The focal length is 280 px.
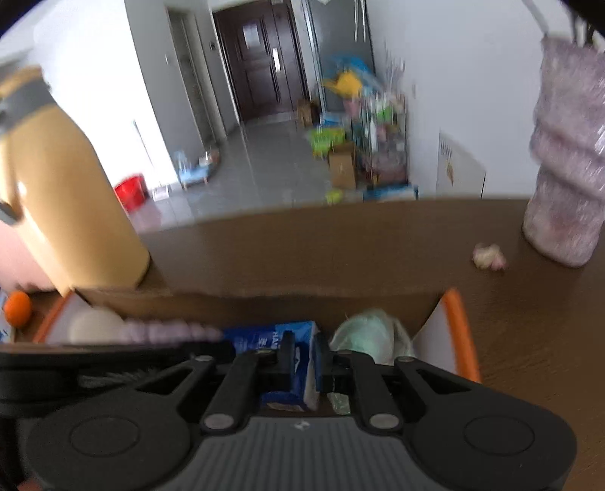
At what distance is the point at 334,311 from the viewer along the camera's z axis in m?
0.164

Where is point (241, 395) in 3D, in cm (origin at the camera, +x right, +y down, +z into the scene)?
(-1.6, 3.1, 6.6)

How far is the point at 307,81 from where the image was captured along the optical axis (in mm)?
3363

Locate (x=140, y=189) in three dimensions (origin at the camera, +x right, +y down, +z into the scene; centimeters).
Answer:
(-161.3, -83.3, 236.0)

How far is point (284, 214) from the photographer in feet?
1.150

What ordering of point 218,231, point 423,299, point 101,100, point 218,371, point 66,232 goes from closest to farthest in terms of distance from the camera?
point 218,371, point 423,299, point 66,232, point 218,231, point 101,100

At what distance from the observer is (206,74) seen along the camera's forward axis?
2.800m

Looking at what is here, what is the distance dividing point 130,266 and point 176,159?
255.5 cm

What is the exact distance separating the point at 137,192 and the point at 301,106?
7.297ft

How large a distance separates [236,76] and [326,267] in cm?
434.7

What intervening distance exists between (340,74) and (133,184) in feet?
7.051

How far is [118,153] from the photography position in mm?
2099

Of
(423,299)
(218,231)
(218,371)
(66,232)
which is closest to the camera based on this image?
(218,371)

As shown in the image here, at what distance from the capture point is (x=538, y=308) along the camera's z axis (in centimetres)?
18.9

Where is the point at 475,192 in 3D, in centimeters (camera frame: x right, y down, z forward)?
(57.3, -27.0, 78.5)

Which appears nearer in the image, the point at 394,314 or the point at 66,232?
the point at 394,314

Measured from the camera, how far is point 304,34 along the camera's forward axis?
2825 millimetres

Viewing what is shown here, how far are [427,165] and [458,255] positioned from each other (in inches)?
47.70

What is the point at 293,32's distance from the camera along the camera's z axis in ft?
9.391

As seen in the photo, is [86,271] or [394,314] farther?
[86,271]

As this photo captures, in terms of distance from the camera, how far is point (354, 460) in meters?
0.044

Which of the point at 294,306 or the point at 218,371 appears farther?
the point at 294,306

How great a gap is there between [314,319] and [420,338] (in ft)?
0.222
